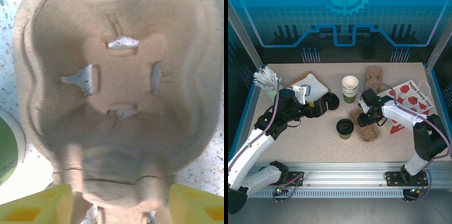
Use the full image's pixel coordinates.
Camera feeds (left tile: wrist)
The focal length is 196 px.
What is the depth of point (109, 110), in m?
0.14
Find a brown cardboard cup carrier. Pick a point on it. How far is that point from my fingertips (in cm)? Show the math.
Where the fingertips would meet: pixel (120, 194), depth ≈ 9.3 cm
Brown cardboard cup carrier: pixel (122, 95), depth ≈ 13.8 cm
Ahead = object depth - fingertip depth = 13.8 - 9.3 = 4.5 cm
Right of the fingertips ≈ 0.2 cm
Down from the fingertips ≈ -5.3 cm
Distance = sqrt(ahead^2 + right^2 + down^2) = sqrt(4.5^2 + 0.2^2 + (-5.3)^2) = 7.0 cm
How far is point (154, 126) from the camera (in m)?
0.12
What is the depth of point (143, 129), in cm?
12.3
